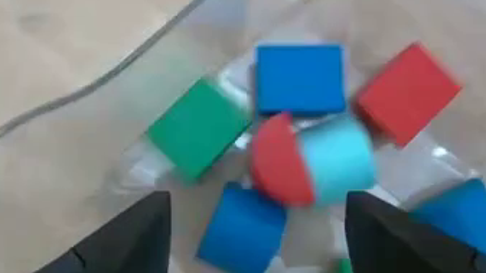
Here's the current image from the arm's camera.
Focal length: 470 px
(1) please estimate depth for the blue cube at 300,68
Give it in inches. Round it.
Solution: 8 inches
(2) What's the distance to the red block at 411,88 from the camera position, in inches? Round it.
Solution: 8 inches
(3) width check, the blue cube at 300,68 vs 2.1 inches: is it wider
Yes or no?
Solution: no
